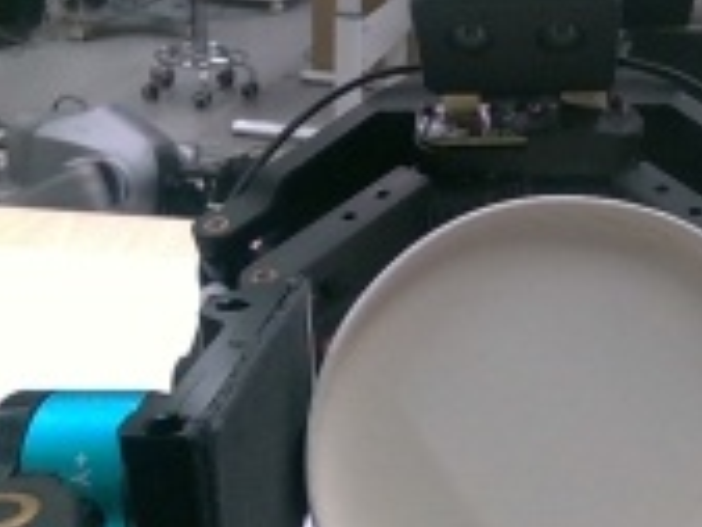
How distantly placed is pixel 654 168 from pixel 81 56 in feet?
12.790

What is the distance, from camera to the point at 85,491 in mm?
85

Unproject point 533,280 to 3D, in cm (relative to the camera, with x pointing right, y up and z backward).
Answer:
(2.1, -0.2, -10.1)

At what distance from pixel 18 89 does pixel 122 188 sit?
1524 millimetres

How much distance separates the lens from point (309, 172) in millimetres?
196

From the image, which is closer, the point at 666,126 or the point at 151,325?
the point at 666,126

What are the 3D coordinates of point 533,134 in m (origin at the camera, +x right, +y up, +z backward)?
(0.039, 0.027, -0.189)

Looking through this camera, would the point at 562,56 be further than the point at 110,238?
No

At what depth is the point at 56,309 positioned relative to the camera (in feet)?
1.781

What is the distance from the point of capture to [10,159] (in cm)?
216.4

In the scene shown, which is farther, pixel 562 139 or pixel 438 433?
pixel 562 139

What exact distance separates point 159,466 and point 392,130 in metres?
0.135

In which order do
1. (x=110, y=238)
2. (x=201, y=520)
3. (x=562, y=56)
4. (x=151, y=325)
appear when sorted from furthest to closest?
1. (x=110, y=238)
2. (x=151, y=325)
3. (x=562, y=56)
4. (x=201, y=520)

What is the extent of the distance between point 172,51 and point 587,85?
3.671m

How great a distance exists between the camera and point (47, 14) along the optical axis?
3.997 meters

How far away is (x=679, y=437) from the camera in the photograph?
0.305 feet

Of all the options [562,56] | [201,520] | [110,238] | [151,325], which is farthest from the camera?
[110,238]

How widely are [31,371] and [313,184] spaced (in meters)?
0.330

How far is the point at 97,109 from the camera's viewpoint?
2.216m

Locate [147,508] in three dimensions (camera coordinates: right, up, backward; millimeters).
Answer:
(-17, -21, -79)

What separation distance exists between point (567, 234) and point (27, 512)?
0.200 feet

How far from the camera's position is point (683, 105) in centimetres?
19.2

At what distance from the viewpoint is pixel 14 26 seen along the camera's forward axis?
374.1cm
